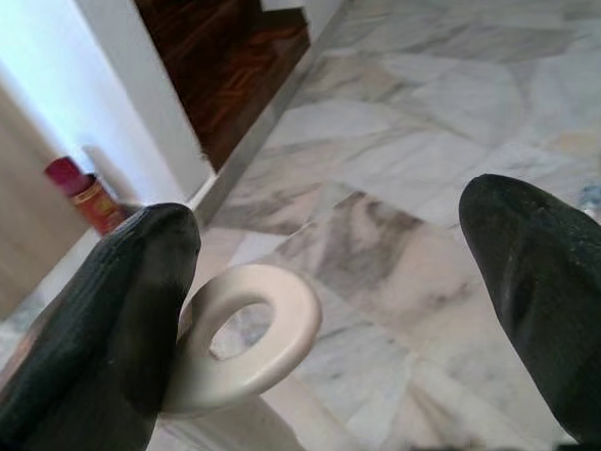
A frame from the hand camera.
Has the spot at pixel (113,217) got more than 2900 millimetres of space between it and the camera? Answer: No.
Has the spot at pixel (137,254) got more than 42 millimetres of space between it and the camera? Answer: Yes.
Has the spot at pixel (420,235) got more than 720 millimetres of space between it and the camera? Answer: Yes.
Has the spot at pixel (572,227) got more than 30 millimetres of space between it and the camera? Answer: Yes.
